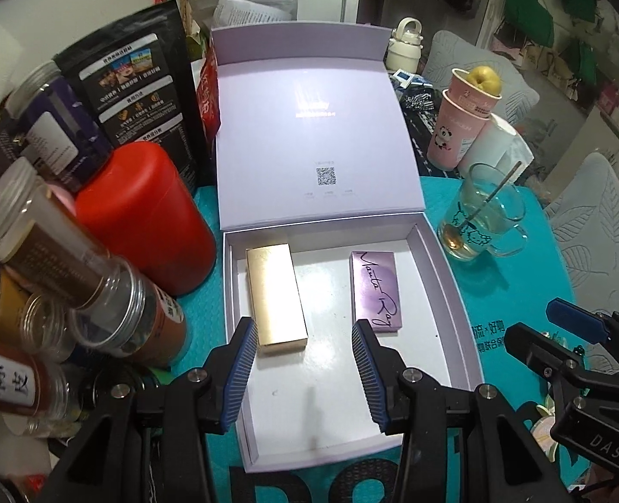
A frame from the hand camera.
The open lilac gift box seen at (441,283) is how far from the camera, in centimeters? approx. 25.7 cm
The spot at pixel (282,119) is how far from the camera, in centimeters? approx. 26.2 cm
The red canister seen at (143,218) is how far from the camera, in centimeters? approx. 17.3 cm
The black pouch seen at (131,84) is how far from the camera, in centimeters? approx. 17.8 cm
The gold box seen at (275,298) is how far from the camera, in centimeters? approx. 23.6 cm
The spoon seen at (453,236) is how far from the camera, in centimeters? approx. 29.8 cm
